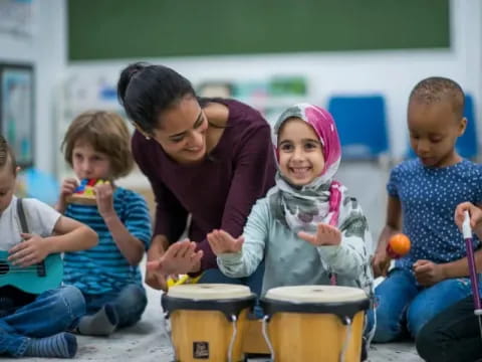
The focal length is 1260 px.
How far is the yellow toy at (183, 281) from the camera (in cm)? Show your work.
Edges: (166, 282), (201, 276)
Physical size ≈ 9.4 cm
Apparent size = √((201 - 166)² + (282 - 276)²) = 36 px
Depth = focal length · physical size / apparent size = 1260 · 9.4 / 36 = 329.0 cm
